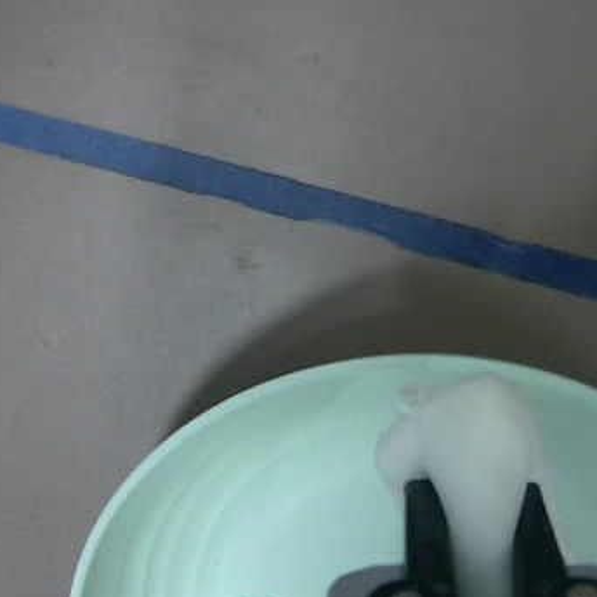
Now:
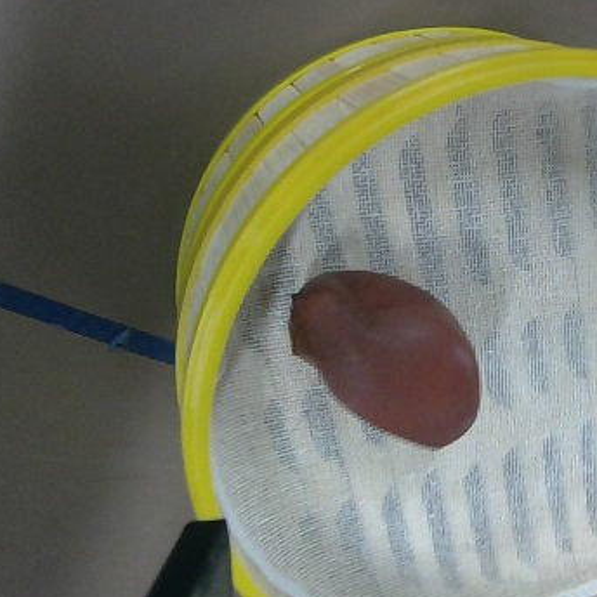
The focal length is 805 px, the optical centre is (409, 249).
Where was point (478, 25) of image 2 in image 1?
out of view
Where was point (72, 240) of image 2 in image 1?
out of view
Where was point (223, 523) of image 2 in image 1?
on the gripper
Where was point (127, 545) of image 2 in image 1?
out of view
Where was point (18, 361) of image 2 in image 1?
out of view
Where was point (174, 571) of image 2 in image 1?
on the gripper
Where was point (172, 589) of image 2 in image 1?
on the gripper
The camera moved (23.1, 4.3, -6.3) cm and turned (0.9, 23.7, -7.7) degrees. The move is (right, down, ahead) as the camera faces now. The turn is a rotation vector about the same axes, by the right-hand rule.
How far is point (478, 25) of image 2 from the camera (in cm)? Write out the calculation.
Match in image 1: out of view, so can't triangulate
Estimated depth: about 33.5 cm
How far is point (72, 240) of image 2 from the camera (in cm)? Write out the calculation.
Match in image 1: out of view, so can't triangulate
Estimated depth: about 31.8 cm
